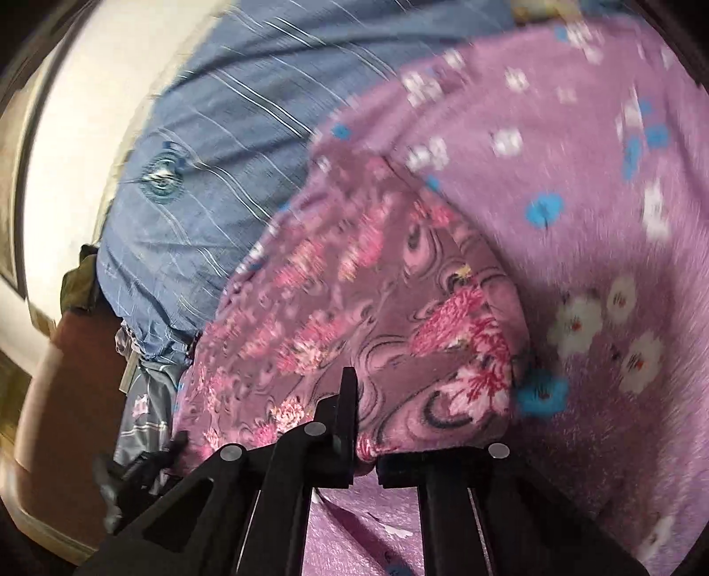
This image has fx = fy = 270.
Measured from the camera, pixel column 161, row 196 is 410 mm away.
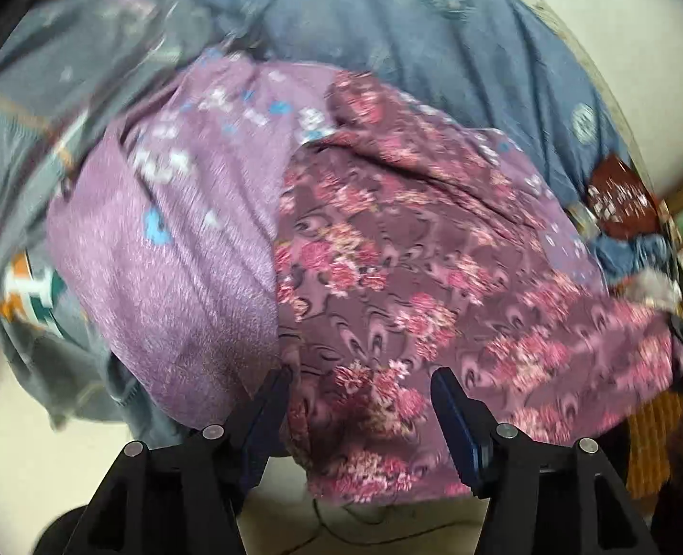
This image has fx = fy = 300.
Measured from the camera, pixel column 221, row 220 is 182 mm away.
